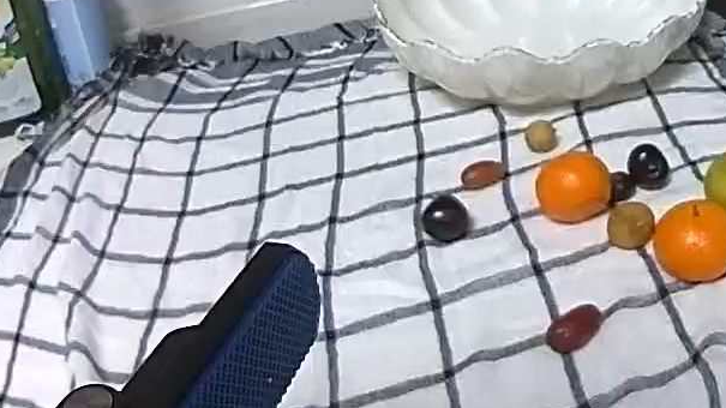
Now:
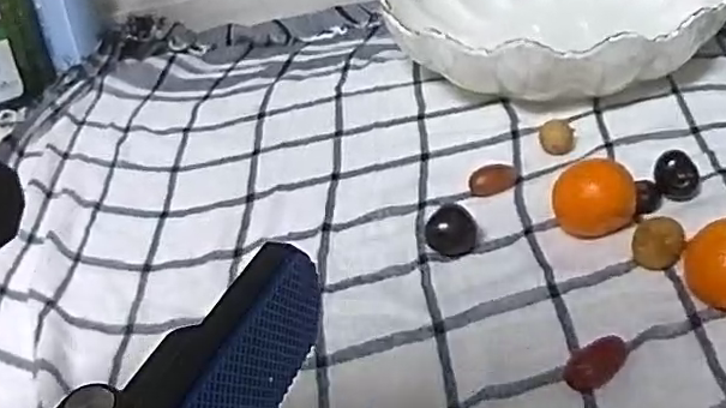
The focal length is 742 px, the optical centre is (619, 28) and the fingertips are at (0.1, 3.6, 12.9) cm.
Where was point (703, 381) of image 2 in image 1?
[670, 342]
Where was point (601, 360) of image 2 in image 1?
[578, 325]
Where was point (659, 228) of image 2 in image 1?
[631, 212]
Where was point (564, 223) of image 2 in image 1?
[547, 211]
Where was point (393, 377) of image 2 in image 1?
[394, 345]
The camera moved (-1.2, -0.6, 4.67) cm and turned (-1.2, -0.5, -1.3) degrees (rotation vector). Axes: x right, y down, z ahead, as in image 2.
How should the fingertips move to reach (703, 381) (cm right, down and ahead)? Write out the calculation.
In image 1: (670, 342)
Lens distortion: too large to triangulate
Depth ≈ 29.5 cm
Right of the camera ≈ 3.6 cm
Down from the camera ≈ 15.3 cm
From the fingertips = (right, down, depth) − fingertips = (3.6, 15.3, 29.5) − (0.1, 3.6, 12.9) = (3.5, 11.7, 16.6) cm
Between the fingers? no
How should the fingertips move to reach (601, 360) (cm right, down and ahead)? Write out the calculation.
In image 1: (578, 325)
Lens distortion: too large to triangulate
Depth ≈ 29.7 cm
Right of the camera ≈ -0.8 cm
Down from the camera ≈ 14.3 cm
From the fingertips = (right, down, depth) − fingertips = (-0.8, 14.3, 29.7) − (0.1, 3.6, 12.9) = (-0.9, 10.7, 16.8) cm
Between the fingers? no
